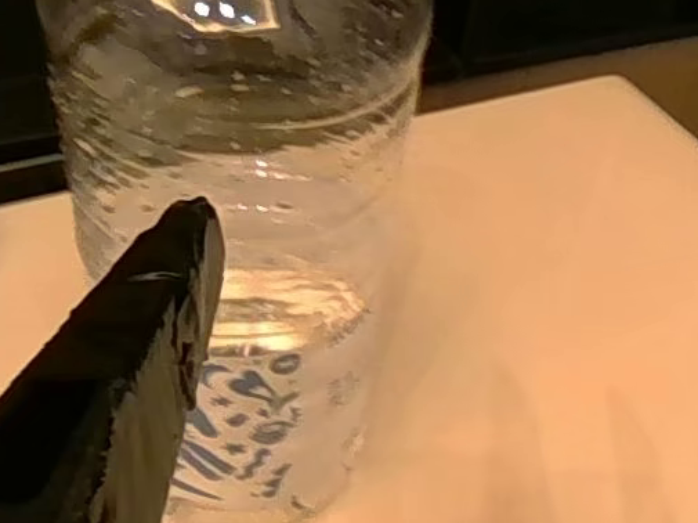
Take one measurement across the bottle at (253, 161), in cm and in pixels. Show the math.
Actual span ≈ 6.1 cm
Edges: (64, 161), (401, 161)
Span in the image = 401 - 64 = 337 px
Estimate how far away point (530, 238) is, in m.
0.346
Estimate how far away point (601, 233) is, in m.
0.356
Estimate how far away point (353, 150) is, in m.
0.159
